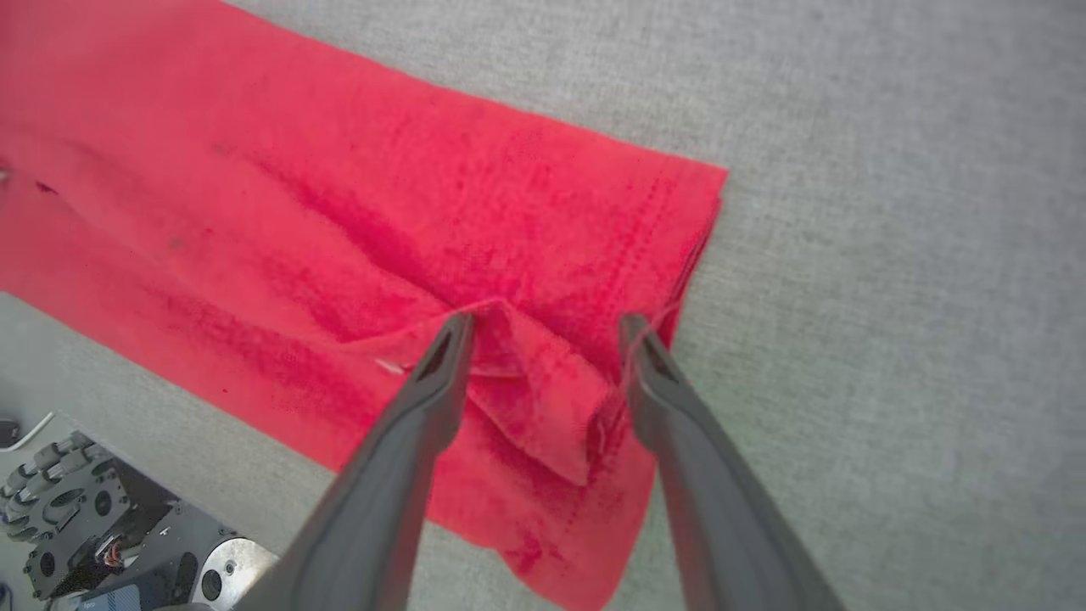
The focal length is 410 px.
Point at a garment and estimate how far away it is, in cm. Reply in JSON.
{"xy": [273, 200], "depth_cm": 14.3}
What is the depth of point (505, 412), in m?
0.12
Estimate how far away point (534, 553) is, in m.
0.12
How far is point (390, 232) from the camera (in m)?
0.14
